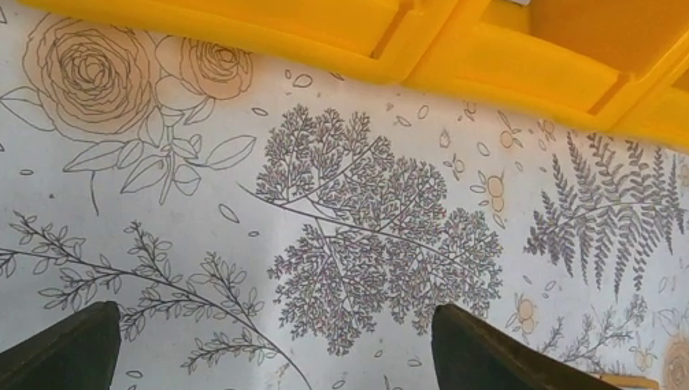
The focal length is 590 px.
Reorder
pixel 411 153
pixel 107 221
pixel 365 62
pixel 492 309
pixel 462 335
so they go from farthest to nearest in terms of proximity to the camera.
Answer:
1. pixel 492 309
2. pixel 411 153
3. pixel 365 62
4. pixel 107 221
5. pixel 462 335

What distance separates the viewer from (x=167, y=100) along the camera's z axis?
0.595 ft

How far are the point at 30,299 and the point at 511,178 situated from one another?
0.690 ft

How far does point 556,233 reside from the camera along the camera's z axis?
299mm

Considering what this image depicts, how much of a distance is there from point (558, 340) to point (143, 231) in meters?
0.21

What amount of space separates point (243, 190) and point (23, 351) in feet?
0.33

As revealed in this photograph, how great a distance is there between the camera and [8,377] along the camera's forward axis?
8.7cm

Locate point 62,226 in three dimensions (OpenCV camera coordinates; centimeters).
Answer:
(-7.9, 0.9, 15.8)

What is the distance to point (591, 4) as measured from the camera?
27.2cm

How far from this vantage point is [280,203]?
0.20 meters

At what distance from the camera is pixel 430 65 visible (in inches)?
7.80

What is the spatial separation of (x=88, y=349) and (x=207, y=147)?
0.09 m

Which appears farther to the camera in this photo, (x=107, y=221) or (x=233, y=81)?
(x=233, y=81)

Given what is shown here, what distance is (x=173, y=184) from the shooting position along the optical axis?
17.9cm

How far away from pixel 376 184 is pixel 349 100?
3.3cm

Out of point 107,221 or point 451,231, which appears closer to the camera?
point 107,221

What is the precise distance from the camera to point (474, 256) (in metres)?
0.26

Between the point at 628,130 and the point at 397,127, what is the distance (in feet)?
0.37

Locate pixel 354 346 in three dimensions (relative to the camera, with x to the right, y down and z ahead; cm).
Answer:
(0.3, 5.6, 21.6)

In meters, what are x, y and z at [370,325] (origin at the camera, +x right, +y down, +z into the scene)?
(0.009, 0.049, 0.222)

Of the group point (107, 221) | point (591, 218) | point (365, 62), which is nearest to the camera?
point (107, 221)

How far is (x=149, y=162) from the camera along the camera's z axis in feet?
0.58

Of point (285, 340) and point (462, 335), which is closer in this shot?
point (462, 335)
